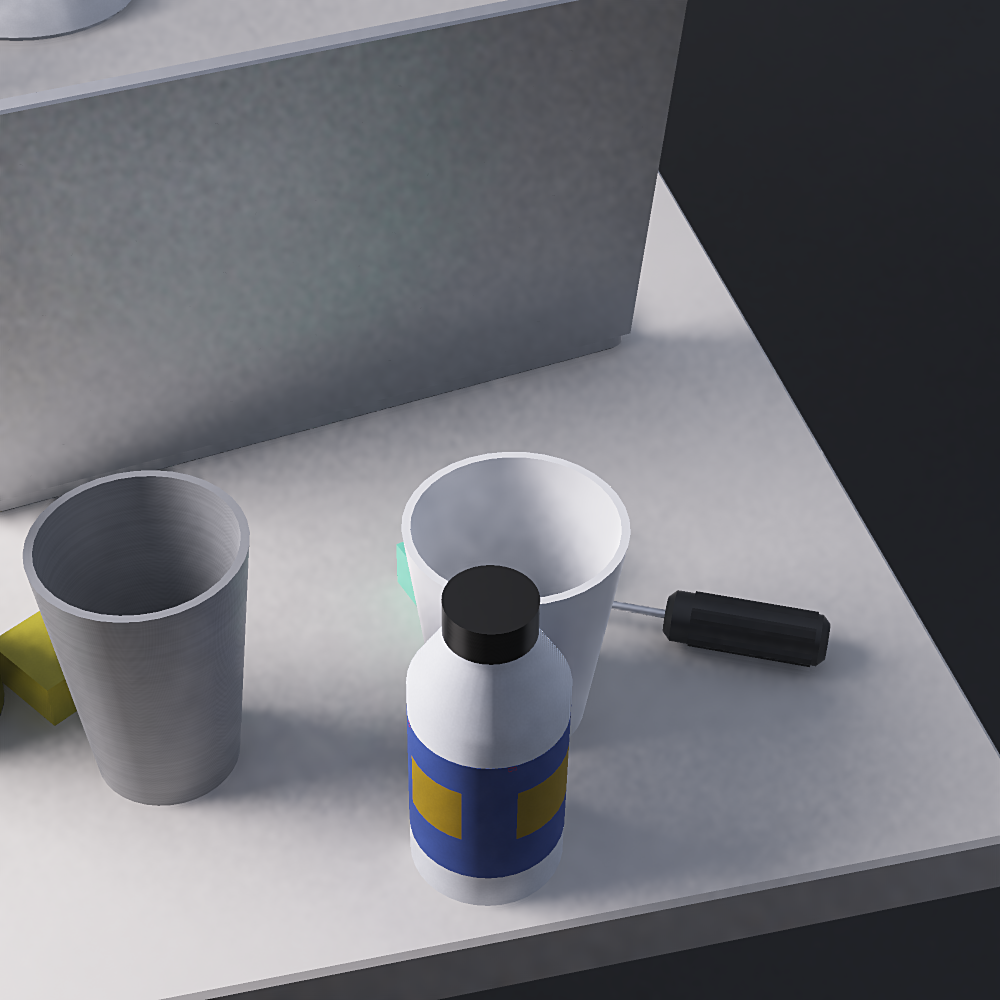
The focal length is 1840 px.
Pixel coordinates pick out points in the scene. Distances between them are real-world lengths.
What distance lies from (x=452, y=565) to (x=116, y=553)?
119 millimetres

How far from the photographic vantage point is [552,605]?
59.9cm

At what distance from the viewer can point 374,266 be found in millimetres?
746

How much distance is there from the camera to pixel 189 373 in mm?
745

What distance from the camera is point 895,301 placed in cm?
235.1

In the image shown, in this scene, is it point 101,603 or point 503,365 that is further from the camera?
point 503,365

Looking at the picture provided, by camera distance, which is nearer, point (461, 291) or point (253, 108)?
point (253, 108)

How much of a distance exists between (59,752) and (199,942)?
10.1cm

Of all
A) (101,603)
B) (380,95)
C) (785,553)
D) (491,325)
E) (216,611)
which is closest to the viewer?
(216,611)

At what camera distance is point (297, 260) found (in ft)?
2.380

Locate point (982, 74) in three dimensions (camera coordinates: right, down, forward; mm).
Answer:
(734, -647, 2806)

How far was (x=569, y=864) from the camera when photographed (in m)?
0.629

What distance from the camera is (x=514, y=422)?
0.808 metres

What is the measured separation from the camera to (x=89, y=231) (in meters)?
0.672

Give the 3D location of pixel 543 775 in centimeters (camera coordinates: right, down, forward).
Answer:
(1.4, 8.7, 58.1)

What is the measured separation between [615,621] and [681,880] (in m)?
0.124

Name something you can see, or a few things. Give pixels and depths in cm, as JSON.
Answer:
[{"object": "bottle", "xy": [488, 742], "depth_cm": 56.1}, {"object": "laptop", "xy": [320, 230], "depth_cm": 71.9}]

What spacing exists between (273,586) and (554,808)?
0.180 m
